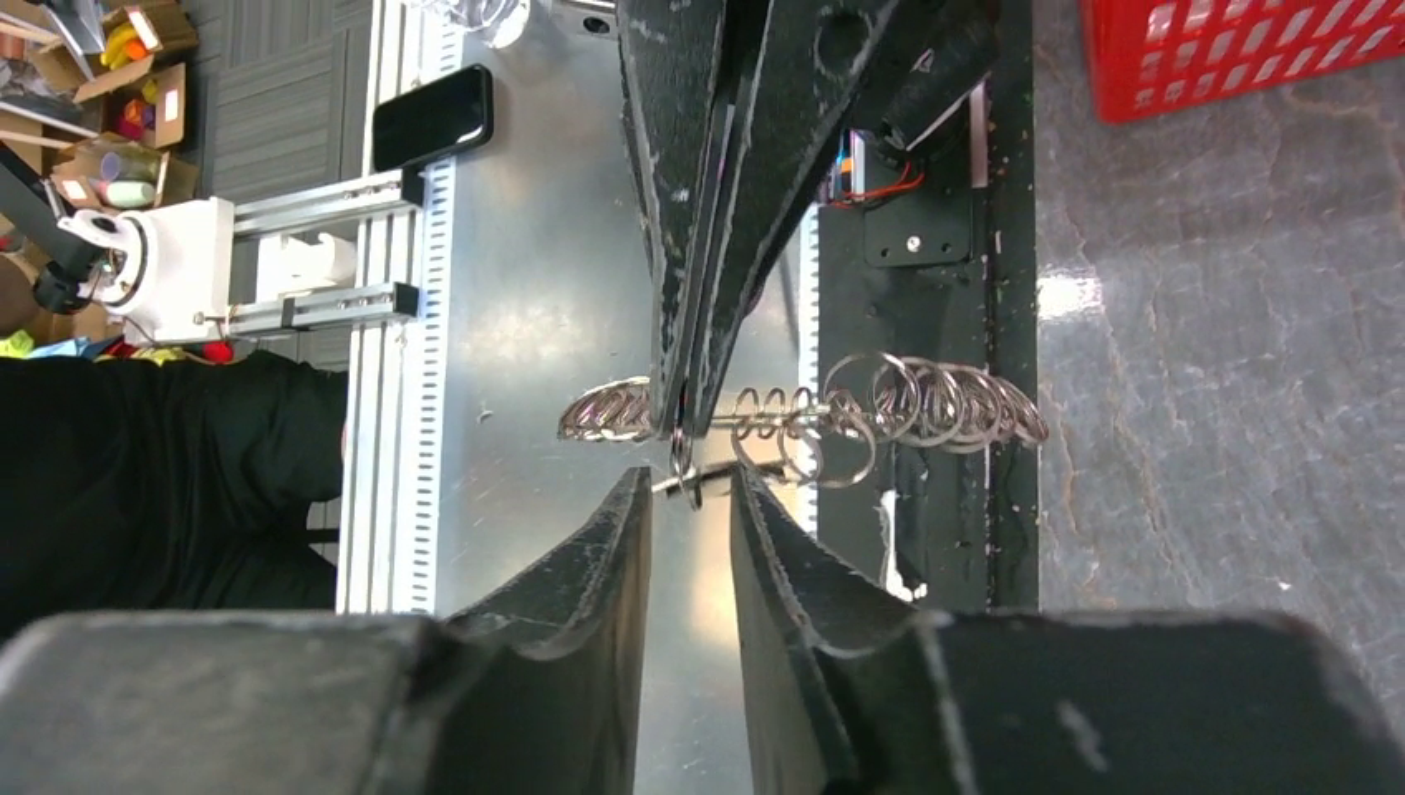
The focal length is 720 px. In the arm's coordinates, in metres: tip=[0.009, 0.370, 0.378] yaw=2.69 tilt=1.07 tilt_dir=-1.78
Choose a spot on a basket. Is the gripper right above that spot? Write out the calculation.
Basket: pixel (1183, 53)
Where the gripper would land: (915, 490)
Error right in the image ≈ 0.154 m
Error up in the image ≈ 0.214 m
Image right, in the arm's axes = (cos(yaw), sin(yaw)) = (cos(2.69), sin(2.69)) = (-0.900, 0.436)
Image up, in the arm's axes = (-sin(yaw), cos(yaw)) = (-0.436, -0.900)
Move = error right × image right + error up × image up = 0.154 × (-0.900, 0.436) + 0.214 × (-0.436, -0.900) = (-0.232, -0.125) m
New position = tip + move = (0.009, 0.370) + (-0.232, -0.125) = (-0.223, 0.245) m
Distance to move = √((-0.232)² + (-0.125)²) = 0.264 m
Lined up (within 0.02 m)? 0.264 ≥ 0.02, so no
